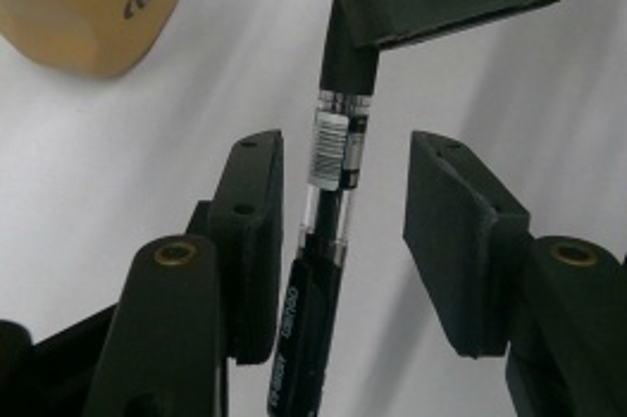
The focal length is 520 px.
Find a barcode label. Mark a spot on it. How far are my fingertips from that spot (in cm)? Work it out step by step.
Where the fingertips would meet: at (358, 178), depth ≈ 11.2 cm
Barcode label: at (332, 125), depth ≈ 10.9 cm
Forward = object depth - fingertip depth = 10.9 - 11.2 = -0.3 cm
Right of the fingertips ≈ -0.6 cm
Down from the fingertips ≈ -1.1 cm
Straight-line distance = √(forward² + right² + down²) = √((-0.3)² + (-0.6)² + (-1.1)²) = 1.3 cm
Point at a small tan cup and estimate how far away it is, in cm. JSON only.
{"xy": [79, 3], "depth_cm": 16.8}
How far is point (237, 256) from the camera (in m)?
0.080
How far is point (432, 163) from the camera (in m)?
0.100
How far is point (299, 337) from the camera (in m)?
0.117
